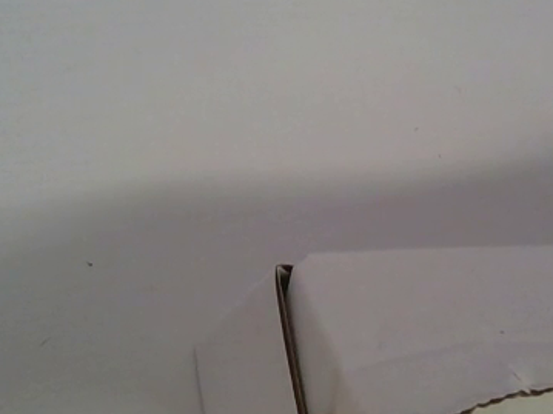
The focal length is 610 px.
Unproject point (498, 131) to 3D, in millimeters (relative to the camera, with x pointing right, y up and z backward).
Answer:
(92, 31, -245)

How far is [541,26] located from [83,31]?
0.199 m

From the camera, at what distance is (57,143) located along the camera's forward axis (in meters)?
0.192

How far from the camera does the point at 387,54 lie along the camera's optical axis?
9.48 inches

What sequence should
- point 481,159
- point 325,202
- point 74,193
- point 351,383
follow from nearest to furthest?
point 351,383 → point 74,193 → point 325,202 → point 481,159

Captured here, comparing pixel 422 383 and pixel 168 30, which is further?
pixel 168 30

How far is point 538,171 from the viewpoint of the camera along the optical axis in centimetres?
24.4

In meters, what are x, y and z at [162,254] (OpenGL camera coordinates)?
(-0.035, -0.015, -0.190)

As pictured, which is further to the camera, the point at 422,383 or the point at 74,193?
the point at 74,193

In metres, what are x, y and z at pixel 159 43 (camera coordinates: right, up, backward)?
(-0.039, 0.056, -0.213)

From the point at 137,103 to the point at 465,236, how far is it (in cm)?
12.7

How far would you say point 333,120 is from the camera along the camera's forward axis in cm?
22.3

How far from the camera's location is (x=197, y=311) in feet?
0.613

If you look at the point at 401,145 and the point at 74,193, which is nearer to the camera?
the point at 74,193

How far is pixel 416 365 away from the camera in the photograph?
0.091 m

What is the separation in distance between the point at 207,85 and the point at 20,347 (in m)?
0.102

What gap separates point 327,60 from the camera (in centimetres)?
23.1

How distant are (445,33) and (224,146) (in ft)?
0.375

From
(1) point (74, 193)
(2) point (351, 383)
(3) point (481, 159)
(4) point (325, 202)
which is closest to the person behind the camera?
(2) point (351, 383)

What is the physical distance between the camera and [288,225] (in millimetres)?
205

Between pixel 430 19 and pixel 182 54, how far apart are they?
10.8 cm

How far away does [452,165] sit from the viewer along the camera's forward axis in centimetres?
23.2

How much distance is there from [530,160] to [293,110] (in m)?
0.104
